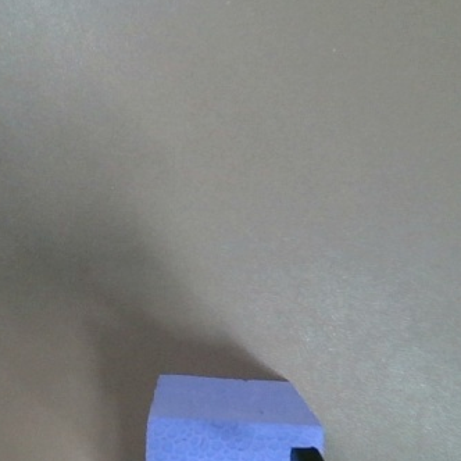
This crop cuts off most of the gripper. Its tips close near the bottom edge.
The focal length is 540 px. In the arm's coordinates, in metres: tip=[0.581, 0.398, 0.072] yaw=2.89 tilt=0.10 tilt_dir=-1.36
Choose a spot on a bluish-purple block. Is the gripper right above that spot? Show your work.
Bluish-purple block: at (222, 435)
Going straight down, the gripper lands at: (150, 390)
Gap right in the image ~ 0.029 m
Gap up in the image ~ 0.001 m
Image right, in the arm's axes = (cos(yaw), sin(yaw)) = (cos(2.89), sin(2.89)) = (-0.969, 0.249)
Image up, in the arm's axes = (-sin(yaw), cos(yaw)) = (-0.249, -0.969)
Move = gap right * image right + gap up * image up = 0.029 * (-0.969, 0.249) + 0.001 * (-0.249, -0.969) = (-0.028, 0.006) m
Goal = tip + move = (0.581, 0.398) + (-0.028, 0.006) = (0.553, 0.404) m
Distance to move = sqrt((-0.028)**2 + 0.006**2) = 0.029 m
Lined up (within 0.02 m)? 0.029 >= 0.02, so no
